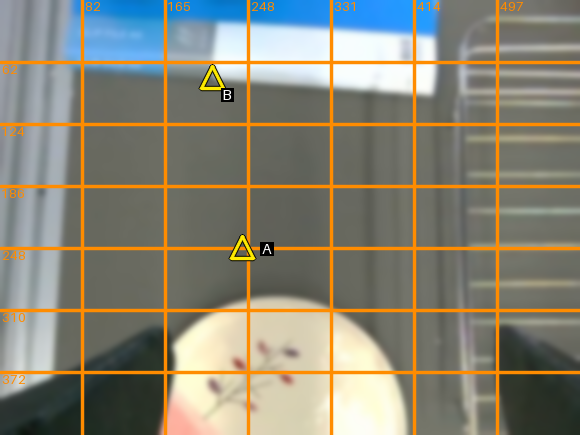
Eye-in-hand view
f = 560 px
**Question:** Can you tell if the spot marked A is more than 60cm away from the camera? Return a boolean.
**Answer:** False

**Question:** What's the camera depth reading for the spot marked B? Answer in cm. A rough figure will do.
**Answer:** About 49cm.

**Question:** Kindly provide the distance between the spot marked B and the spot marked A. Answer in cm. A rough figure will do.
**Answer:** About 15cm.

